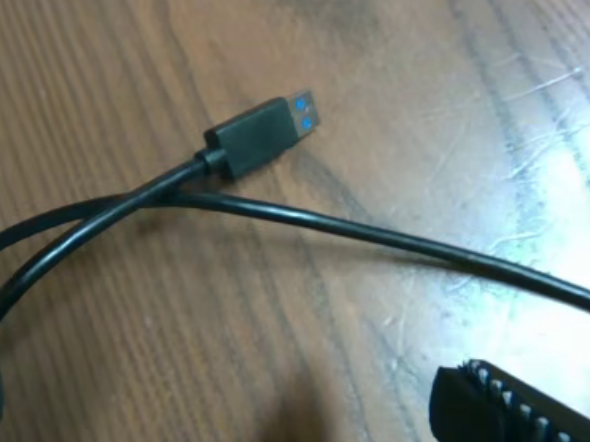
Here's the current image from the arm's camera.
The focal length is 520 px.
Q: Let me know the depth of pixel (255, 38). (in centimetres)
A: About 17.3 centimetres.
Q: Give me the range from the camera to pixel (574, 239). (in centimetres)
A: Looks like 15.7 centimetres.
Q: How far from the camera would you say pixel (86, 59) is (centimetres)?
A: It's 17.1 centimetres away.
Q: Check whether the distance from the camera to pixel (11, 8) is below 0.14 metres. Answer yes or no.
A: no
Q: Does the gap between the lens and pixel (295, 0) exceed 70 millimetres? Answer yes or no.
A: yes
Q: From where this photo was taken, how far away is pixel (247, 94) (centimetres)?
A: 16.8 centimetres.
